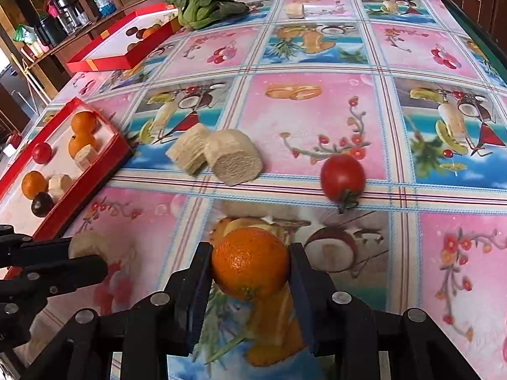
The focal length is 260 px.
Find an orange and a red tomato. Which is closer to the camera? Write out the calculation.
Orange: at (248, 263), depth ≈ 9.9 cm
Red tomato: at (342, 176), depth ≈ 14.3 cm
Comparison: 9.9 < 14.3
Answer: orange
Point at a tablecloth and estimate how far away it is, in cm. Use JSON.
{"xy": [451, 272], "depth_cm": 11.4}
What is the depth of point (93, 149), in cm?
22.2
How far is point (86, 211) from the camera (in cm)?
21.3
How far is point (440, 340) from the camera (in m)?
0.050
